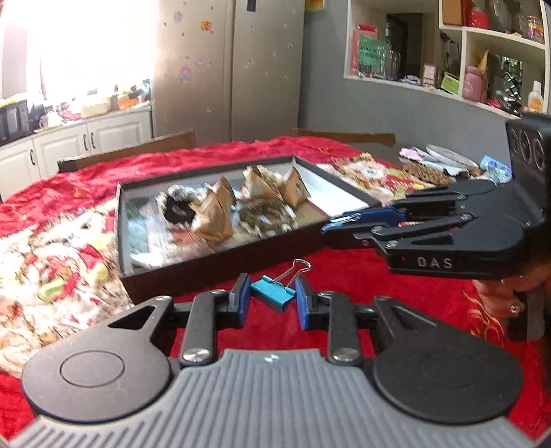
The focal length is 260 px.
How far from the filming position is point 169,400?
0.042 m

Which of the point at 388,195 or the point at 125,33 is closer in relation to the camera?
the point at 388,195

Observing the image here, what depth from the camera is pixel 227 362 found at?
0.187ft

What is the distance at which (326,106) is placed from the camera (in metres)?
1.435

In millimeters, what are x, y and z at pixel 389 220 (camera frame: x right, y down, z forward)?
(92, 1, 189)

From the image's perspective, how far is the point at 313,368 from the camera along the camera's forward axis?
2.17 inches

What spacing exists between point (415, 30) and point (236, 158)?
7.042 feet

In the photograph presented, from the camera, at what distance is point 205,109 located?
130.8 centimetres

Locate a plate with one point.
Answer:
(446, 154)

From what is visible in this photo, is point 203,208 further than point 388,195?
No

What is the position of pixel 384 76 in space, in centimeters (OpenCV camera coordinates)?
(58.2, -74.5, 110.0)

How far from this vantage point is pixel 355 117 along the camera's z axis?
127.1cm

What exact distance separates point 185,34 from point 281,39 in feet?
1.901

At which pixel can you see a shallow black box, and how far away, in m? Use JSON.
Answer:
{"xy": [214, 265], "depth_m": 0.223}

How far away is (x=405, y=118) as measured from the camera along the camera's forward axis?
3.270 ft

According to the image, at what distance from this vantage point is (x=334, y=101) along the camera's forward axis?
4.491 feet

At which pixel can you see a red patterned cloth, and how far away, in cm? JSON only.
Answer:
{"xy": [52, 214], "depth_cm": 31.6}

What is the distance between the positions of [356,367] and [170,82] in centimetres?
144.1

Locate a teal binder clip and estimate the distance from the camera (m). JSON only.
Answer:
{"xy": [274, 293], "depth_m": 0.146}

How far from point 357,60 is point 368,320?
142.8cm
